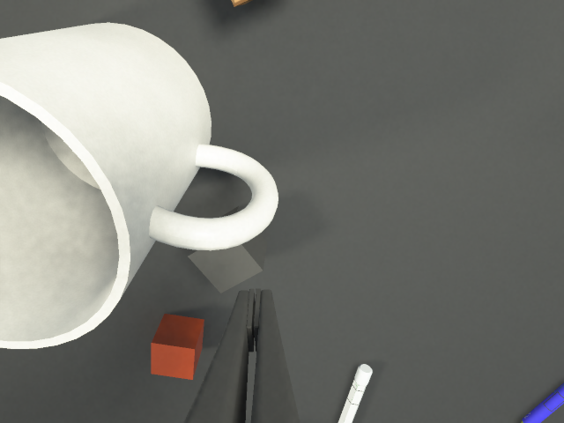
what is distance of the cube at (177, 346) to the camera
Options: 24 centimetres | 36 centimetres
24 centimetres
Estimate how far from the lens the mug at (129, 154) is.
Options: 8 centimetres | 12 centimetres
12 centimetres
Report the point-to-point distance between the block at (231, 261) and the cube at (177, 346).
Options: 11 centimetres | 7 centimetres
7 centimetres
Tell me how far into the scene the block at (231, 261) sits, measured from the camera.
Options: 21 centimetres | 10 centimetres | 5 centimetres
21 centimetres
